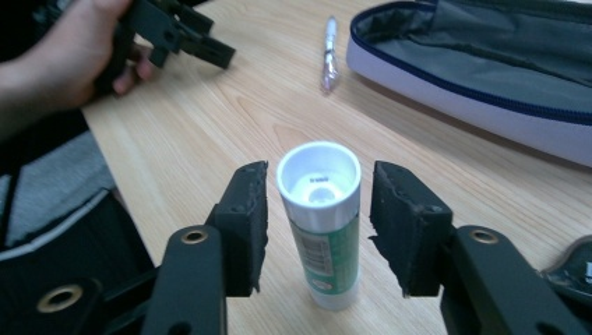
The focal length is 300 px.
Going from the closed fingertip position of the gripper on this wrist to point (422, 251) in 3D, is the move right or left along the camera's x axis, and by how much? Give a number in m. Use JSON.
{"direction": "right", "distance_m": 0.022}

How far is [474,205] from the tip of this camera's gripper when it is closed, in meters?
0.119

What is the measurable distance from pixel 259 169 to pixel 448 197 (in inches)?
5.54

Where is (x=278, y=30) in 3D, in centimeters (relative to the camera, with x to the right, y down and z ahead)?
(-2.0, -17.0, 37.2)

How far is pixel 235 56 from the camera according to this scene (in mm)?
345

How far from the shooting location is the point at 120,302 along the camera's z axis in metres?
0.064

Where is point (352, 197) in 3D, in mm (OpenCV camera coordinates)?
(16, 8, 84)

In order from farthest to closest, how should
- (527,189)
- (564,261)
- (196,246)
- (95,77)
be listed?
1. (95,77)
2. (527,189)
3. (564,261)
4. (196,246)

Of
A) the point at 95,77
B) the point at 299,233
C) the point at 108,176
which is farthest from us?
the point at 95,77

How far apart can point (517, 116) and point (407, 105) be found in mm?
86

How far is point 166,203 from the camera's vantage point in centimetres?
21.7

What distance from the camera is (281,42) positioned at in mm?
349

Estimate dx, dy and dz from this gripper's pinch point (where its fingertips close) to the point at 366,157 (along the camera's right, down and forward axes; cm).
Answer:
(4.2, -1.6, 10.4)

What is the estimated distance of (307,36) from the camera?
0.348 metres

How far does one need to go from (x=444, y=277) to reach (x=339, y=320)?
0.092 meters

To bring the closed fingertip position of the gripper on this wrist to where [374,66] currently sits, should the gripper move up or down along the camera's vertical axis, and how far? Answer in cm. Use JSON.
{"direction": "up", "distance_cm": 8.5}

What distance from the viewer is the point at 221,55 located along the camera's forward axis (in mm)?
304

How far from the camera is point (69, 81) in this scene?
28.1cm

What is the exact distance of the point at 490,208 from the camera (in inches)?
6.94

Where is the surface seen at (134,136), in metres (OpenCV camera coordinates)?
(-0.146, -0.029, 0.275)

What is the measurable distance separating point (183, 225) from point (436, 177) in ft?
0.555

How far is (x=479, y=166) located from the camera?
0.645ft

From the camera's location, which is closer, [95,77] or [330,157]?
[330,157]

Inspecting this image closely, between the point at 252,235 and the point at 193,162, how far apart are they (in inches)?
7.14

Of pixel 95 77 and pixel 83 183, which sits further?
pixel 95 77

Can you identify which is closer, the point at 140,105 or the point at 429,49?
the point at 429,49

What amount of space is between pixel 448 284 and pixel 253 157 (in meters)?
0.180
